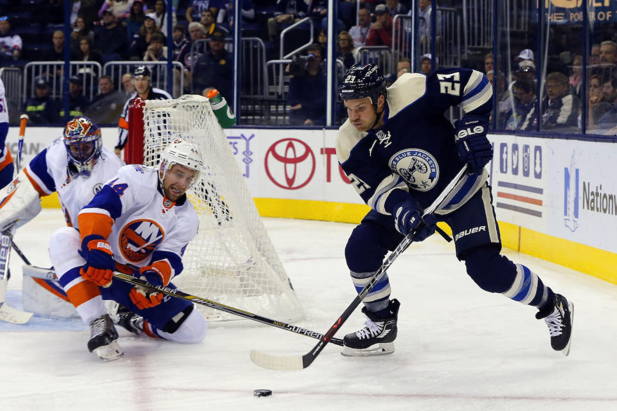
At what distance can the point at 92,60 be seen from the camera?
1536 cm

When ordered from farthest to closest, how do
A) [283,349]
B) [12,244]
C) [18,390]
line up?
[12,244], [283,349], [18,390]

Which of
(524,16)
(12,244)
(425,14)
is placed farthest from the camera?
(425,14)

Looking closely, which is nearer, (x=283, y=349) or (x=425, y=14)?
(x=283, y=349)

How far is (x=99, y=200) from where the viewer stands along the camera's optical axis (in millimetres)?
5676

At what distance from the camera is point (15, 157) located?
14.4 meters

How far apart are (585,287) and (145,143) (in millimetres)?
2179

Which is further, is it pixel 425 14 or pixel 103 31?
pixel 103 31

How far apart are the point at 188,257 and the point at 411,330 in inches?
44.5

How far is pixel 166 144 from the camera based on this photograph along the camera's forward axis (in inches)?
309

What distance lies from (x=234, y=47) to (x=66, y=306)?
7.45 meters

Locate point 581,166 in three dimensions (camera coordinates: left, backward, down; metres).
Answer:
(-1.38, -8.52, -0.20)

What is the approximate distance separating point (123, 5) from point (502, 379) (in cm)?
1200

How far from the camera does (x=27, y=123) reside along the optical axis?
14680mm

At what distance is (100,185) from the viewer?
6613 millimetres

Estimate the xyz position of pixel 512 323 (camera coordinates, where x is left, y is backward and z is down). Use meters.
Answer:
(-0.81, -6.67, 0.47)

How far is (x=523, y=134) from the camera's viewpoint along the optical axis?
32.1ft

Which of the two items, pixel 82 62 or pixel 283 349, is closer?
pixel 283 349

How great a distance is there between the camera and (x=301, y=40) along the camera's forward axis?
14102 mm

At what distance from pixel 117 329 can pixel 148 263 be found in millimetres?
440

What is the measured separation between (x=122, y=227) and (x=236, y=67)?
8.16 meters

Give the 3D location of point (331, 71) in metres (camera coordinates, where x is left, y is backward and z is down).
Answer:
(-0.18, -13.23, -1.05)

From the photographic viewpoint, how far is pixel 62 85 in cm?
1516
